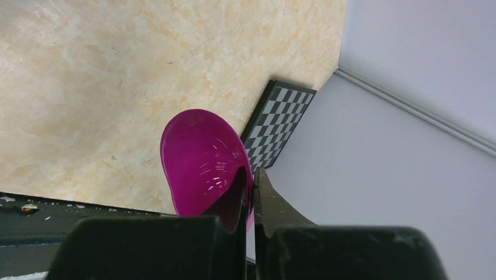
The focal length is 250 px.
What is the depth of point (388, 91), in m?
0.900
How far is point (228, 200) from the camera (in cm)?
9.9
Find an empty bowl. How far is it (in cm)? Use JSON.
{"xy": [202, 160], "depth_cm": 15.6}
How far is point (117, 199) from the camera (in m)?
0.415
